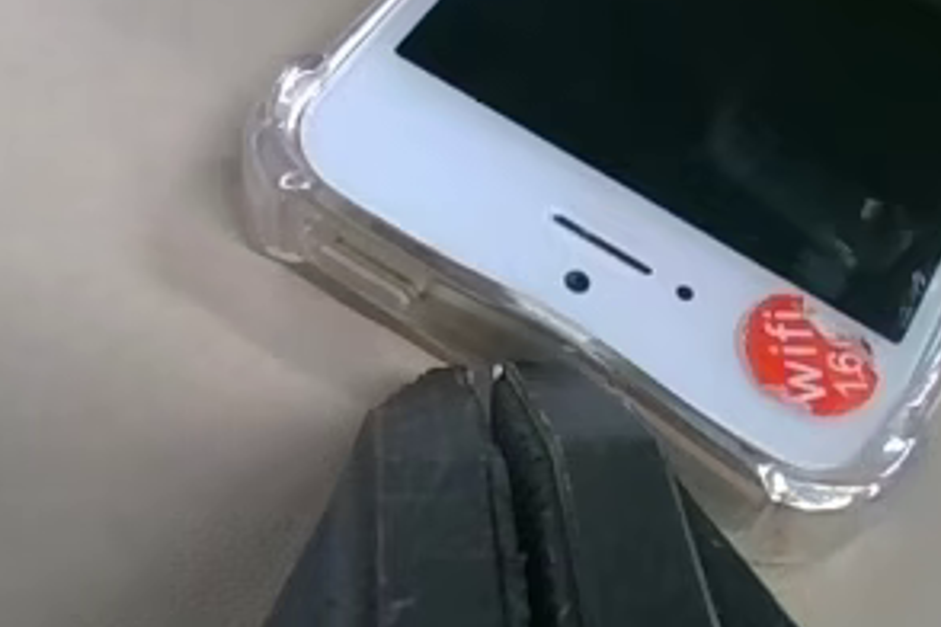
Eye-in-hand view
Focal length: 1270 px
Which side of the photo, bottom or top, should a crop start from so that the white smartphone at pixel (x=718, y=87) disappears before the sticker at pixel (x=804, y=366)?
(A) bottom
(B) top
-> B
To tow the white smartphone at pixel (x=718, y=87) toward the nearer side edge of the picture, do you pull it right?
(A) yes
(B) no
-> A
